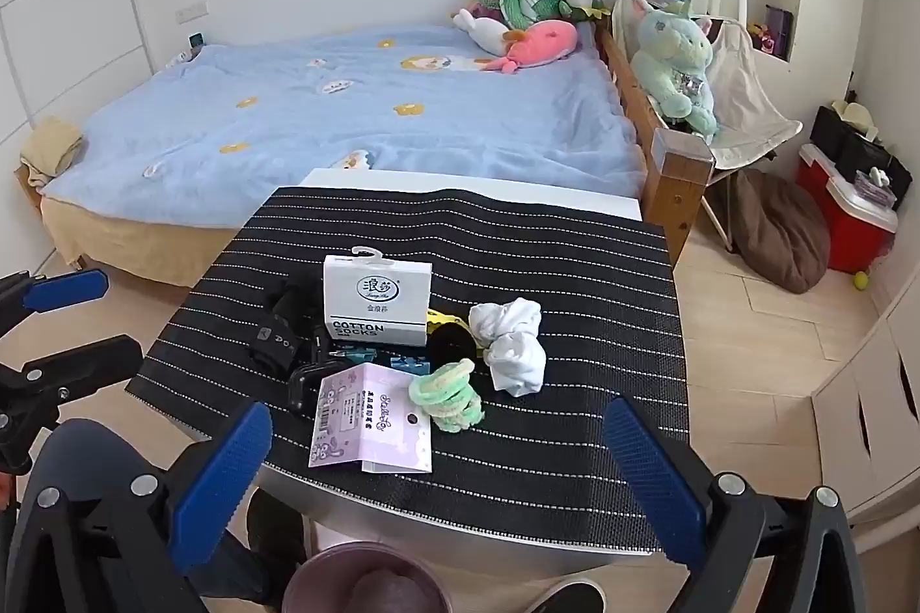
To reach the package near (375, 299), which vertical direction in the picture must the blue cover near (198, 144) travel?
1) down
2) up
1
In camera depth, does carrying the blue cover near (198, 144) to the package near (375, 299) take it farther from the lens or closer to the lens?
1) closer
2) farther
1
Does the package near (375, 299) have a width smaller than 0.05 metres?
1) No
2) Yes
1
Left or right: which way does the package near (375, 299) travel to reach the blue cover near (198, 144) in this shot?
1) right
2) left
2
